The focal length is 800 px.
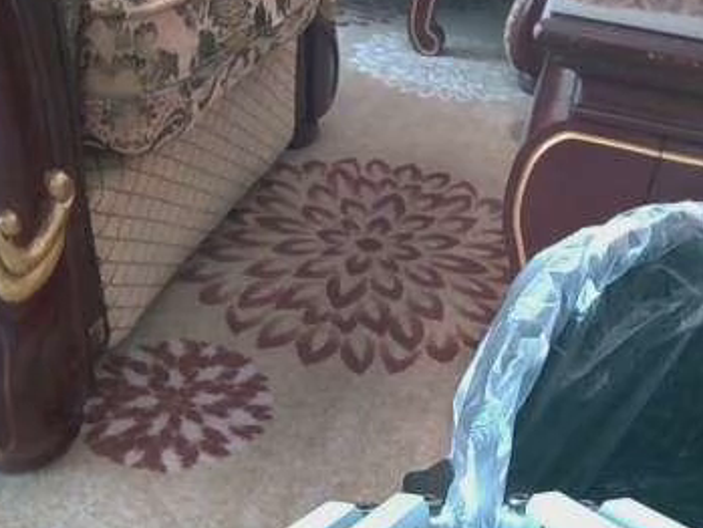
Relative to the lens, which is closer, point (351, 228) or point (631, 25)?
point (631, 25)

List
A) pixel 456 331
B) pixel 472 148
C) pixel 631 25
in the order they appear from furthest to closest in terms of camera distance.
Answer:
1. pixel 472 148
2. pixel 456 331
3. pixel 631 25

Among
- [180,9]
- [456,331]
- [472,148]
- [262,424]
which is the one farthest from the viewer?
[472,148]

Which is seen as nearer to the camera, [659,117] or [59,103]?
[659,117]

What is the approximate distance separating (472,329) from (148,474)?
465 millimetres

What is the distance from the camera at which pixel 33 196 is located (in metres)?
0.691

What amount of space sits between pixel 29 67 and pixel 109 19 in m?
0.116

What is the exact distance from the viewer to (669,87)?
0.595 meters

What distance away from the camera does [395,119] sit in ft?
5.339

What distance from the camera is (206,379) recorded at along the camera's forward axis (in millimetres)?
970

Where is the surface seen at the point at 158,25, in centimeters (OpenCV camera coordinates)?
(-18.0, -22.3, 77.3)

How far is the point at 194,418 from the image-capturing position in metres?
0.915

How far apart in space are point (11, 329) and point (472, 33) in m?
1.698

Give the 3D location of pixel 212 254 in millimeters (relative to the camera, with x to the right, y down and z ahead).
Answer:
(-201, -12, 1185)

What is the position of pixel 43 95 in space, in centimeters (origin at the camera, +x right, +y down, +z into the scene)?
(-25.0, -13.6, 67.7)

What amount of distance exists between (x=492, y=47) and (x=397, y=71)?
356 millimetres

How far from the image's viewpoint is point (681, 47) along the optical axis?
0.567 metres

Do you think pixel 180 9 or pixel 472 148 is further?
pixel 472 148

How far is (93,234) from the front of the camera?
2.739 feet

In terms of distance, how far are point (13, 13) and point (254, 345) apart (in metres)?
0.519

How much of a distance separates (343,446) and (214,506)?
15.8 cm

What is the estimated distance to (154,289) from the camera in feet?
3.290

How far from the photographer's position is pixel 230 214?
1.283 metres
